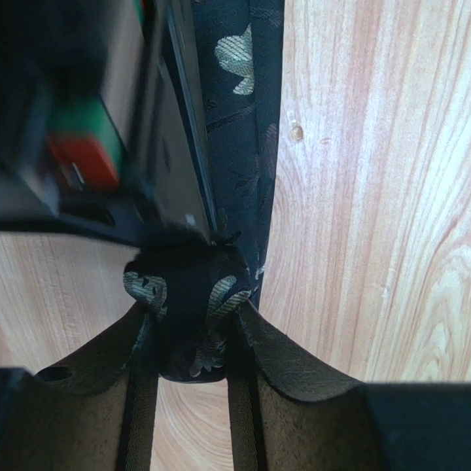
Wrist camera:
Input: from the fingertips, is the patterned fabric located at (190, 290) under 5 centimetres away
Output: Yes.
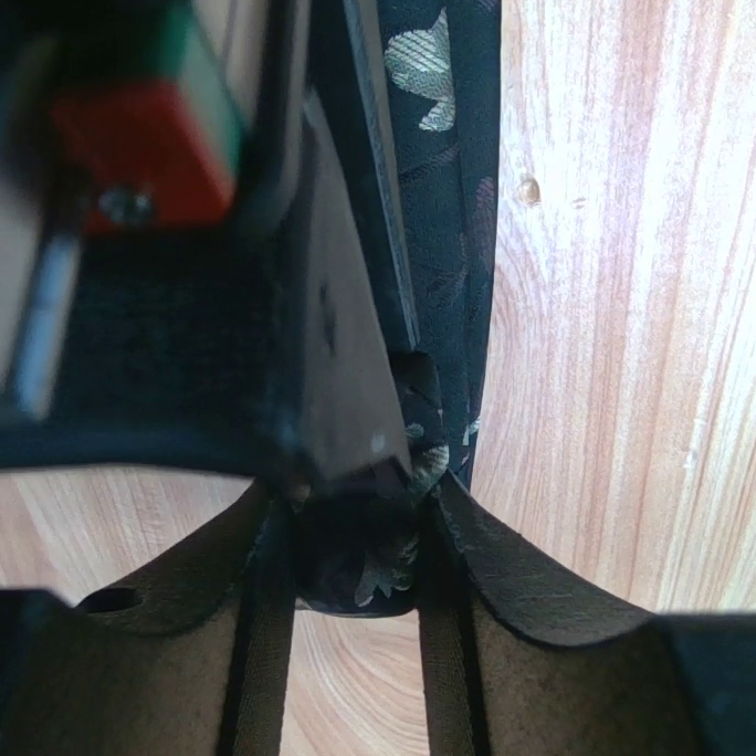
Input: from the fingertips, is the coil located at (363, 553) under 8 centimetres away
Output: Yes.
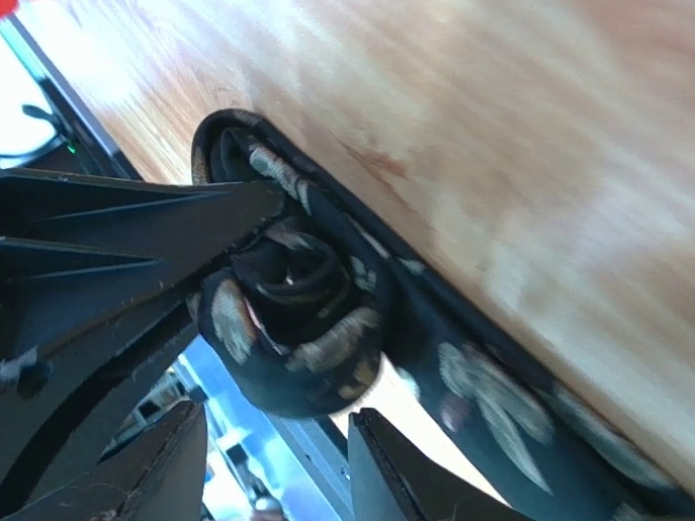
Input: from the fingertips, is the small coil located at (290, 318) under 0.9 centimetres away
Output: No.
